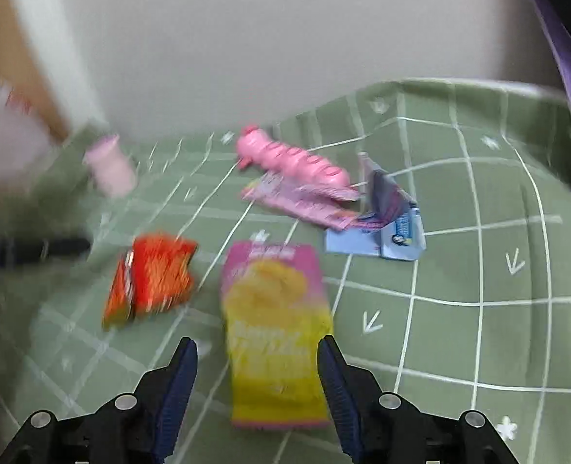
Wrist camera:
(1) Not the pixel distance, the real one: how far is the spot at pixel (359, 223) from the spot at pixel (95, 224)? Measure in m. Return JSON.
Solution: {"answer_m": 0.293}
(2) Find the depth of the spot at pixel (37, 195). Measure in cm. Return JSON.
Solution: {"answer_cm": 27.5}
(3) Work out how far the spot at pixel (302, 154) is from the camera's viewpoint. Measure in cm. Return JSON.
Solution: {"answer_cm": 27.7}
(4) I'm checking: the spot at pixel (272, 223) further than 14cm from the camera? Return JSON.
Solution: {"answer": true}
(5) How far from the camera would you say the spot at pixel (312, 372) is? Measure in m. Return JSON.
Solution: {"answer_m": 0.138}
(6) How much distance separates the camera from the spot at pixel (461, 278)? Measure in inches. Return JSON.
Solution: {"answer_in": 6.7}
